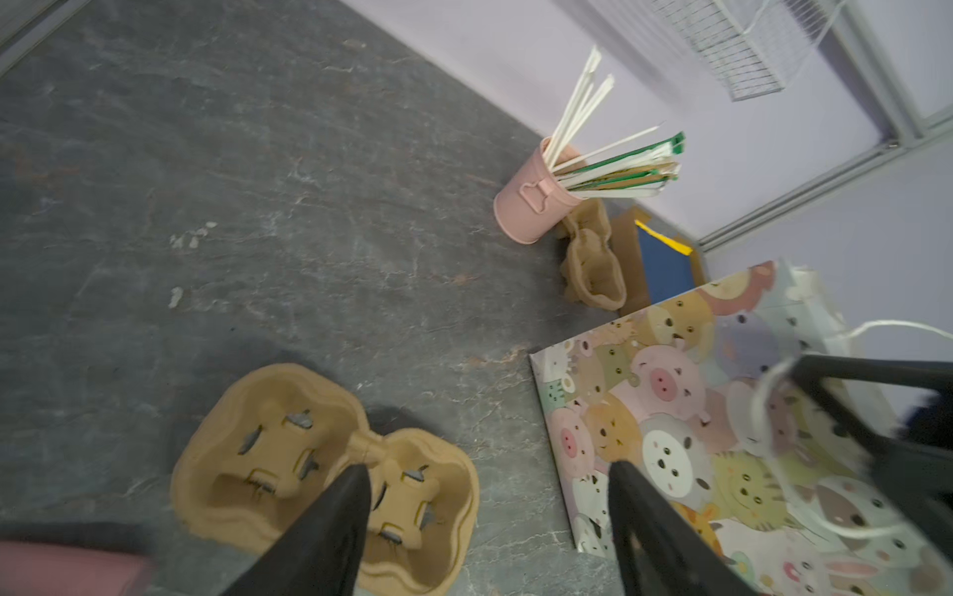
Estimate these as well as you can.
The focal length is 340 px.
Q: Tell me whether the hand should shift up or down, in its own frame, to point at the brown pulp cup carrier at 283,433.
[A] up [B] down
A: [B]
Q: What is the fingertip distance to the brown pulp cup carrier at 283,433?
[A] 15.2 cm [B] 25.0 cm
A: [B]
